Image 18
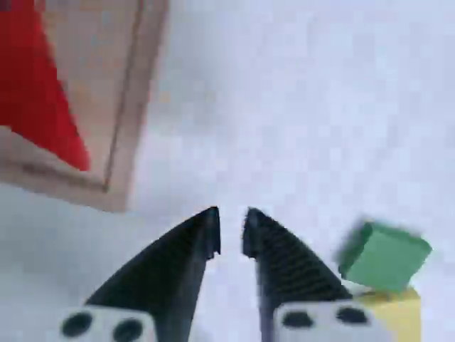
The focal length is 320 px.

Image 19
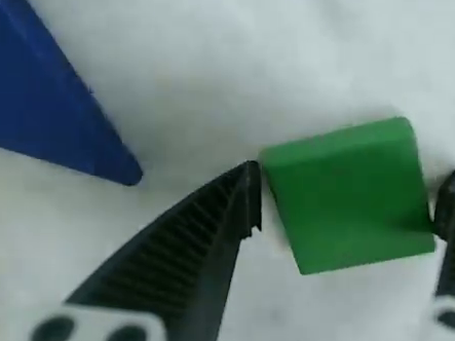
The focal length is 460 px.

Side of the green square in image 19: right.
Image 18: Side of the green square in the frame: right.
